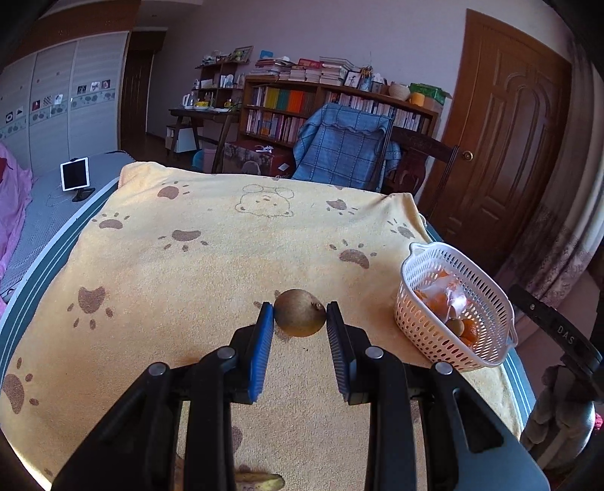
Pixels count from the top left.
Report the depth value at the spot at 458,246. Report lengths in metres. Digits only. 1.36
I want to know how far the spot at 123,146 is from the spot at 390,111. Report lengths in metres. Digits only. 3.94
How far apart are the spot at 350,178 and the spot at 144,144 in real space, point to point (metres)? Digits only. 3.78
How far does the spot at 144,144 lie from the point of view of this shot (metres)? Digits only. 3.09
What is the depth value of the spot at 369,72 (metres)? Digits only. 1.13
